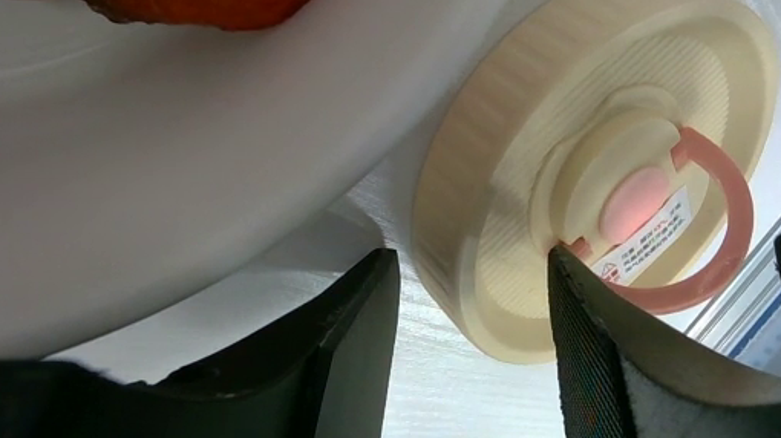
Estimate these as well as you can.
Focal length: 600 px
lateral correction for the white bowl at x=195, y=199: Left.
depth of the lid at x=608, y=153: 14.5 cm.
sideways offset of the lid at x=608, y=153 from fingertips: 3.4 cm right.
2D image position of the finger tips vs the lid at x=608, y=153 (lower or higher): Lower.
